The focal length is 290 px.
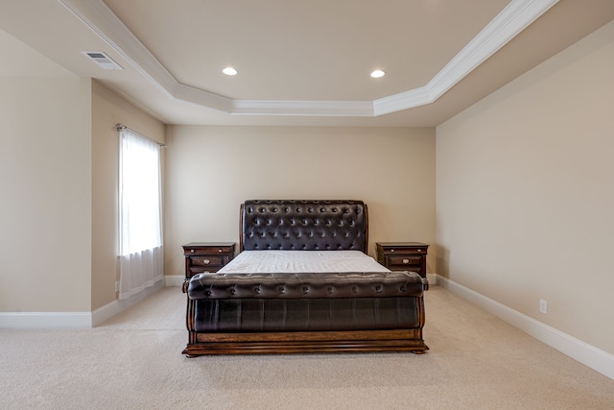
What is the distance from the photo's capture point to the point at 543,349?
2.63m

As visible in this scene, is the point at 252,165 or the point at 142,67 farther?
the point at 252,165

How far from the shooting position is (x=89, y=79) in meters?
3.12

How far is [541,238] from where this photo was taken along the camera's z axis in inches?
112

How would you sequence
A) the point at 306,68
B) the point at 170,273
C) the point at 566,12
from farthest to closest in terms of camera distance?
the point at 170,273 > the point at 306,68 > the point at 566,12

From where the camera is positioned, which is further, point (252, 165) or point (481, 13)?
point (252, 165)

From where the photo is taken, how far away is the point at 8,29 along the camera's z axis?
2201mm

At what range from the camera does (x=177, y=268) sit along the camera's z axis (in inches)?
187

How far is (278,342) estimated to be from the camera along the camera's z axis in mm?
2506

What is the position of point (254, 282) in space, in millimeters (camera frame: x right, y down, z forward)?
(-444, 660, 2463)

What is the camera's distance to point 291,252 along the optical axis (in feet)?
14.1

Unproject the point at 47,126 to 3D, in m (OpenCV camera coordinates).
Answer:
(-2.80, -0.85, 3.12)

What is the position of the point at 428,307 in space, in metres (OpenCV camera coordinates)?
(1.56, 1.32, 3.74)

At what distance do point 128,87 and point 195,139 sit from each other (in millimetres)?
1490

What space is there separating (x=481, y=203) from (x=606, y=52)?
75.7 inches

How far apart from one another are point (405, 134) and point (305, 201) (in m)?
2.04

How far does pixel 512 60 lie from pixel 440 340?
8.94 feet

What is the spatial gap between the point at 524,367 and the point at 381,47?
120 inches

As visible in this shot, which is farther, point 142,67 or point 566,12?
point 142,67

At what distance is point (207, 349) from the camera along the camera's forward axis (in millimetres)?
2475

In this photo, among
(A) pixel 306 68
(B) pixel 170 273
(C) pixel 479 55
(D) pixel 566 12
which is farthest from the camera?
(B) pixel 170 273

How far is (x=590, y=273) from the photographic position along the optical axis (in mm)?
2389

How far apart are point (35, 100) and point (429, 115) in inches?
192
